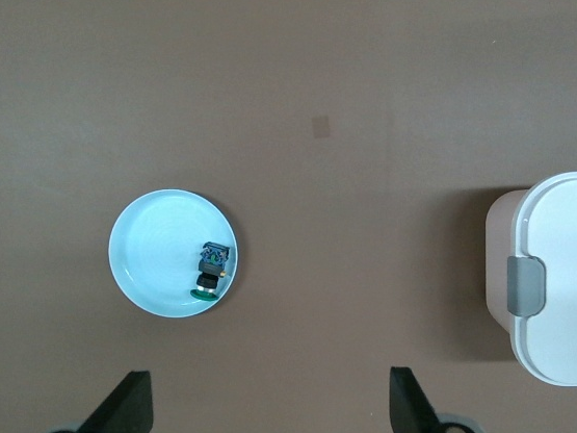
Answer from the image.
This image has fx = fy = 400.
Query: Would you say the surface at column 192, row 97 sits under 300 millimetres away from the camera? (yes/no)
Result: No.
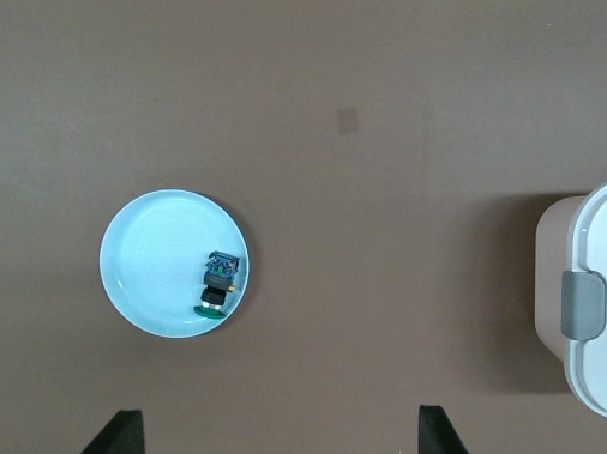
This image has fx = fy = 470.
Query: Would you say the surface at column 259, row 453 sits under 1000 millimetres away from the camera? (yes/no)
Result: Yes.
